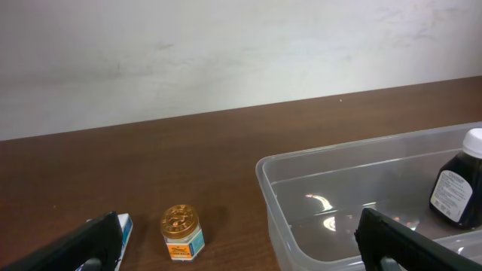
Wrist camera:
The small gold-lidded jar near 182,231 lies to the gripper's left.
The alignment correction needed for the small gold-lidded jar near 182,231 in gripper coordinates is 5.9 cm left and 12.2 cm down.
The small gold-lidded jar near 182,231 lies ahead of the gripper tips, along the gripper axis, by 10.7 cm.
